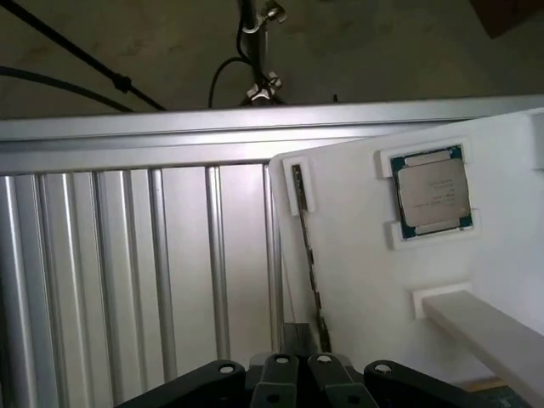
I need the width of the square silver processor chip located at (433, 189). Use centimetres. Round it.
4 centimeters

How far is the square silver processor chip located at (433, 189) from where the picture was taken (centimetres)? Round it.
21 centimeters

